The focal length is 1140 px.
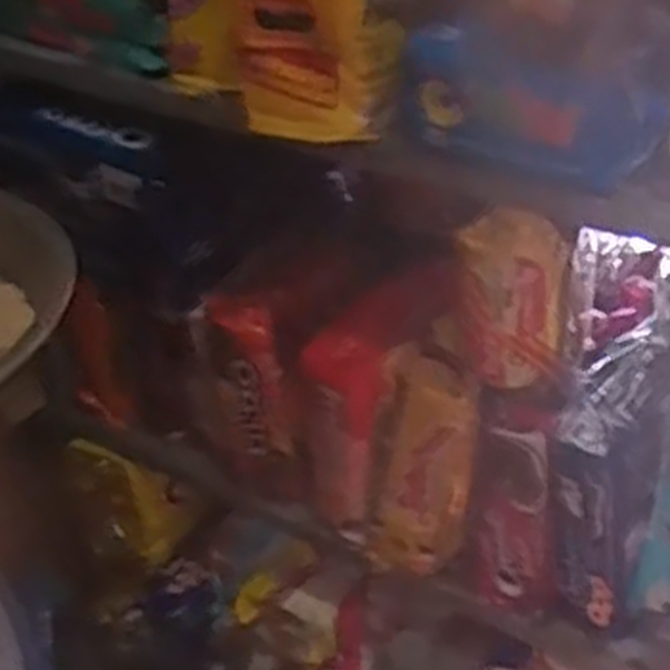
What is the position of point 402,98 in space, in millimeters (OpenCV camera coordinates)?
(35, -121, 582)

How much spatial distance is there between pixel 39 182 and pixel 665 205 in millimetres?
418

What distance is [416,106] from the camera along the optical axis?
0.570 m

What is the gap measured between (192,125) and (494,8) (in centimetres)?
23.2

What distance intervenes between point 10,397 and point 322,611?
0.293 meters

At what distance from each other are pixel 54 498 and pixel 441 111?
21.28 inches

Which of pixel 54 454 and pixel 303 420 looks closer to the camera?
pixel 303 420

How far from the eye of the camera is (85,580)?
0.989 metres

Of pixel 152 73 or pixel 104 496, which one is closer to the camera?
pixel 152 73

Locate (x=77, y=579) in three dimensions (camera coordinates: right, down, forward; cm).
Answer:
(-21.9, 20.8, 99.0)

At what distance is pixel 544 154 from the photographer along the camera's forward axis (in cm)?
53.2

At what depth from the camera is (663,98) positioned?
495 mm

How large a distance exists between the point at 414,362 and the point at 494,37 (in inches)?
8.85

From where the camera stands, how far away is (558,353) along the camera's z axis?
0.621m

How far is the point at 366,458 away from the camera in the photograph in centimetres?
73.3

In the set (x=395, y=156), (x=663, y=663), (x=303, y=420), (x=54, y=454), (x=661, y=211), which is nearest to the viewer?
(x=661, y=211)

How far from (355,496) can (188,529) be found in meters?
0.288

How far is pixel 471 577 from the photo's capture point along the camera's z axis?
0.734 metres

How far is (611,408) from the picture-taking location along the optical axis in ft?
2.095

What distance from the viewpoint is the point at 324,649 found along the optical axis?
0.864 metres

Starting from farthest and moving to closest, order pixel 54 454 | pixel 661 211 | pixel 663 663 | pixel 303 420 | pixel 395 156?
pixel 54 454
pixel 303 420
pixel 663 663
pixel 395 156
pixel 661 211

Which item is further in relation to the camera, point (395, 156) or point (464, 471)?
point (464, 471)

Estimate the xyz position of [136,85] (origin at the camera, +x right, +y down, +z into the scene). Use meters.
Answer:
(-0.121, -0.153, 0.710)
